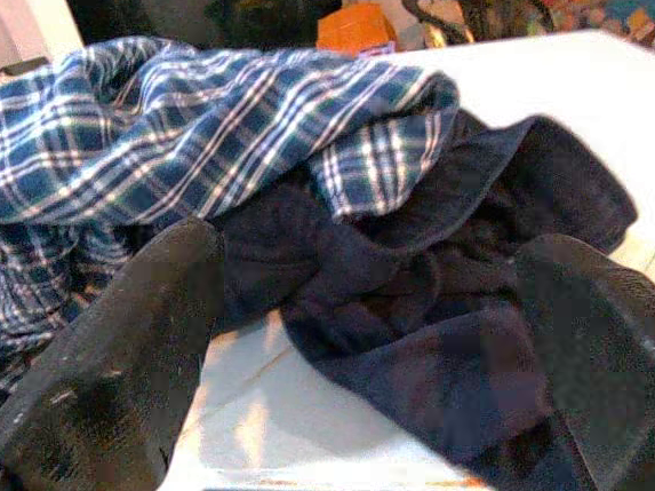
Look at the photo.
- depth at the spot at [593, 112]: 0.440m
- distant one of the spot at [258, 408], the spot at [112, 323]: the spot at [258, 408]
- the spot at [509, 422] compared to the spot at [194, 387], nearer: the spot at [194, 387]
- the spot at [370, 354] depth: 0.189m
- distance the spot at [350, 104] to the spot at [370, 354]: 0.099m
- 3D distance between the spot at [593, 112] and the spot at [194, 387]: 0.477m
- distance from camera to the spot at [350, 104]: 0.176m
